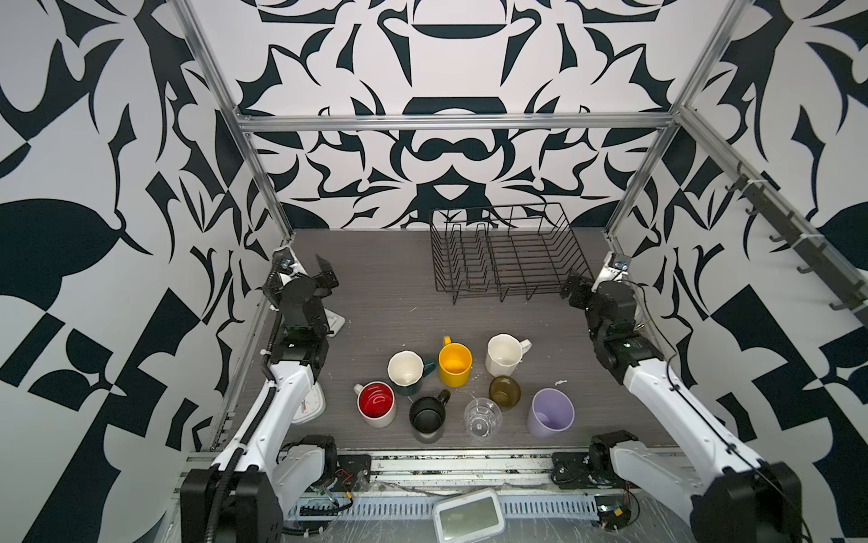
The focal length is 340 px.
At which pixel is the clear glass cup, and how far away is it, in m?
(483, 416), 0.830 m
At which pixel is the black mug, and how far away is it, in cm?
(427, 414), 82.7 cm
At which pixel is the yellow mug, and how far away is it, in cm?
(455, 361), 90.2 cm
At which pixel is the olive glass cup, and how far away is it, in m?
(505, 392), 0.859 m
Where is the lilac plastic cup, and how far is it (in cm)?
(548, 416), 82.9 cm
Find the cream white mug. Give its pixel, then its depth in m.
(504, 352), 0.888 m
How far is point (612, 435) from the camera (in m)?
0.686
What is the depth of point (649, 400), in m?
0.530
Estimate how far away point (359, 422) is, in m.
0.799
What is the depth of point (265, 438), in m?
0.446
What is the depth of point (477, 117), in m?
0.976
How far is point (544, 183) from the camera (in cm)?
114.5
